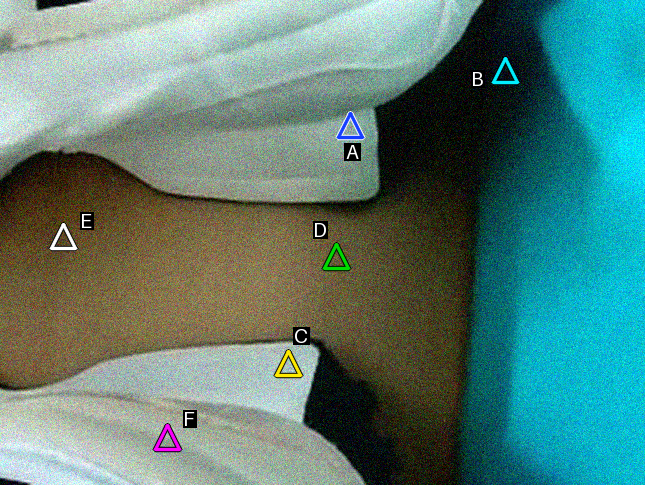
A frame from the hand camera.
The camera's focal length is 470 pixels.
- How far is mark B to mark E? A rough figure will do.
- 16cm.
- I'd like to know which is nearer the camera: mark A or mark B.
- Mark A.
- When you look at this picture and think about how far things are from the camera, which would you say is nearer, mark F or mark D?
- Mark F.
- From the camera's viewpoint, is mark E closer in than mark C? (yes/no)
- No.
